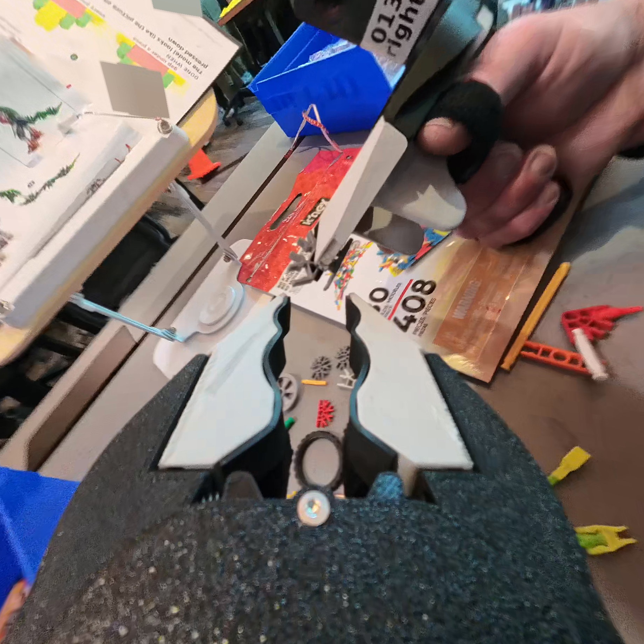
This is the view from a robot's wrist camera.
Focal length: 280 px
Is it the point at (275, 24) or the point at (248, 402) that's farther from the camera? The point at (275, 24).
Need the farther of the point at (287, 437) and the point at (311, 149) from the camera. The point at (311, 149).
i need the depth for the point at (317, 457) 8.6 in.
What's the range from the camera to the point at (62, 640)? 1.4 in.
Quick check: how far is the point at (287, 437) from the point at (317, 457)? 1.3 in.
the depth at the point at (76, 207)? 9.1 in.
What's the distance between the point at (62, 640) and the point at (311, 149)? 22.3 in.
